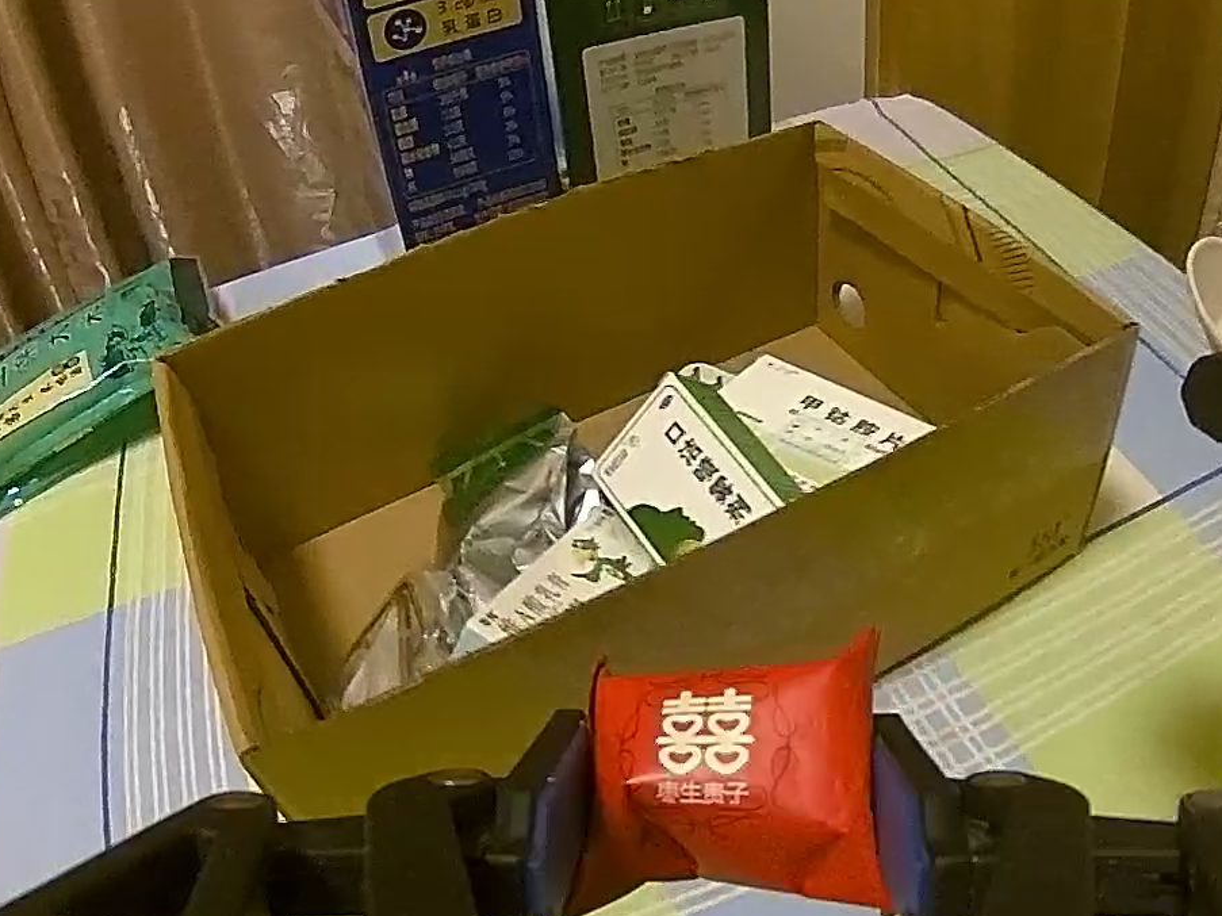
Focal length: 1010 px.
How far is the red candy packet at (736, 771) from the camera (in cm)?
11.5
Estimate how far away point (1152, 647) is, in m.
0.400
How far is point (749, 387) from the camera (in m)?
0.440
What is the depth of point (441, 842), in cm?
8.4
